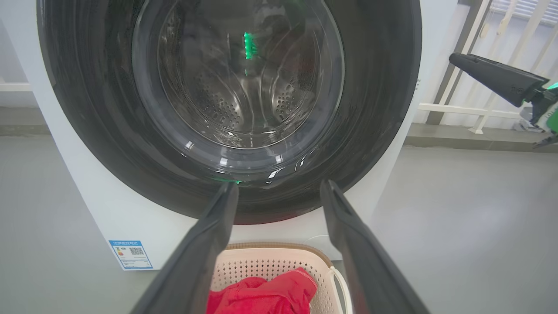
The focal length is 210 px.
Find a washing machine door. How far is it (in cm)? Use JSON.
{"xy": [370, 109], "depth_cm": 30.5}
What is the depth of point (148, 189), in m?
0.338
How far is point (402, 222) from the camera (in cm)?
72.4
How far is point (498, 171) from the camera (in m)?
1.073
